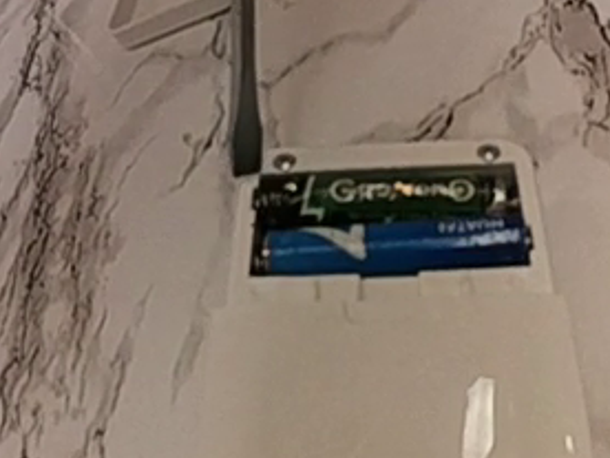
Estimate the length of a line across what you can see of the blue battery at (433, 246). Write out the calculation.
Actual size ≈ 4.4 cm
Endpoints: (256, 256), (530, 242)
Apparent size = √((530 − 256)² + (256 − 242)²) = 274 px
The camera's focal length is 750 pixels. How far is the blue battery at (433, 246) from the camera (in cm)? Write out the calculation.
Distance from the camera = focal length × actual size ÷ apparent size = 750 × 4.4 ÷ 274 = 12.0 cm
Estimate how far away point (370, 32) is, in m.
0.202
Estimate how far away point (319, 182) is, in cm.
12.8
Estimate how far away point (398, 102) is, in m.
0.183
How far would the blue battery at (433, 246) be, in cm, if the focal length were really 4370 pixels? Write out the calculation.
Distance from the camera = focal length × actual size ÷ apparent size = 4370 × 4.4 ÷ 274 = 70.2 cm
